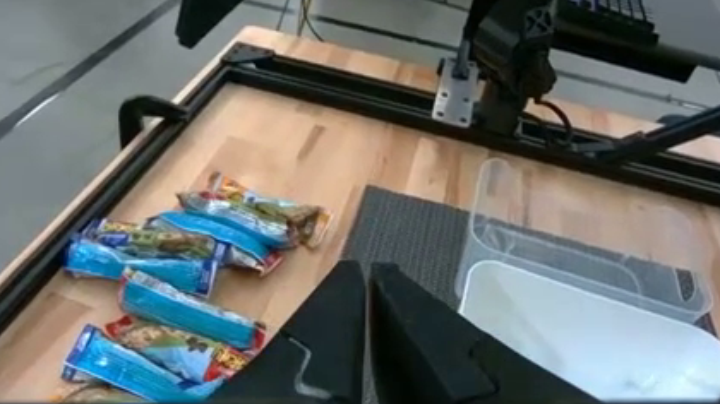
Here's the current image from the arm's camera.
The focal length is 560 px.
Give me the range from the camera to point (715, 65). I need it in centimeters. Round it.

88

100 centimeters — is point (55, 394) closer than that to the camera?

Yep

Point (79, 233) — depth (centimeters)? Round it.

48

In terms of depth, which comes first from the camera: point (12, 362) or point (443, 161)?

point (12, 362)

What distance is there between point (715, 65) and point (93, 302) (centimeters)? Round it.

93

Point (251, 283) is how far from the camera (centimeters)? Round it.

49

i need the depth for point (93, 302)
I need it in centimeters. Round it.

45

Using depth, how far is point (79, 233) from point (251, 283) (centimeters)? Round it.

16

